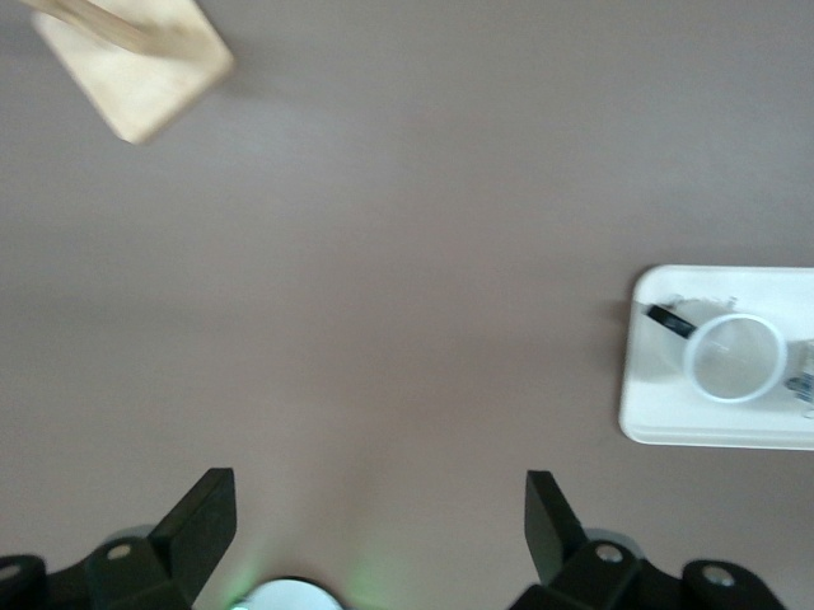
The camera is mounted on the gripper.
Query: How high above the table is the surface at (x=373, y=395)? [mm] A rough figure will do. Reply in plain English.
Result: Its height is 0 millimeters.
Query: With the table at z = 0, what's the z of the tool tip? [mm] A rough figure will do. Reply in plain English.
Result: I'd estimate 433 millimeters.
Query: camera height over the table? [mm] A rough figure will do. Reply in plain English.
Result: The camera is at 578 millimeters.
